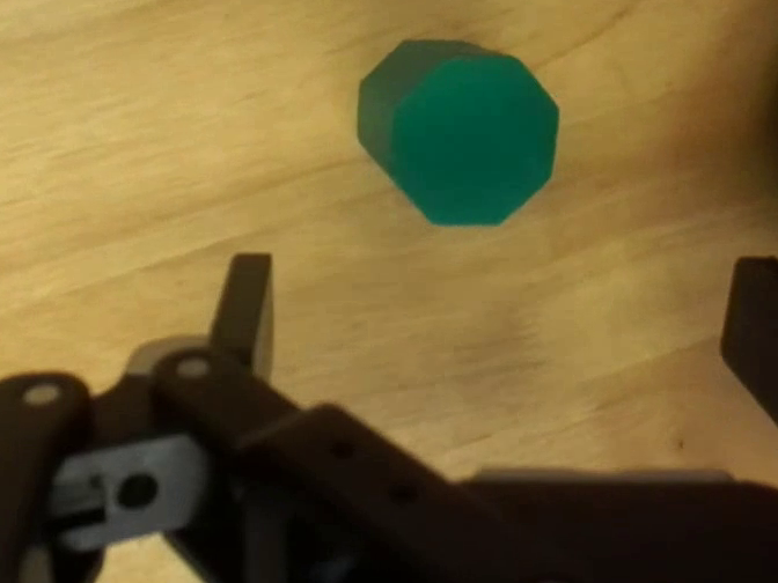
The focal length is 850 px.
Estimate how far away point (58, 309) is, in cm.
21.9
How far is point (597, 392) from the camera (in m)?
0.252
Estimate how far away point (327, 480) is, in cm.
8.6
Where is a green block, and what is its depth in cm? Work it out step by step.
Pixel: (459, 112)
Edge pixels: (396, 183), (524, 66)
Apparent size = √((524 - 396)² + (183 - 66)²) = 173 px
Real size ≈ 3.6 cm
Distance from the camera = focal length · real size / apparent size = 850 · 3.6 / 173 = 17.7 cm
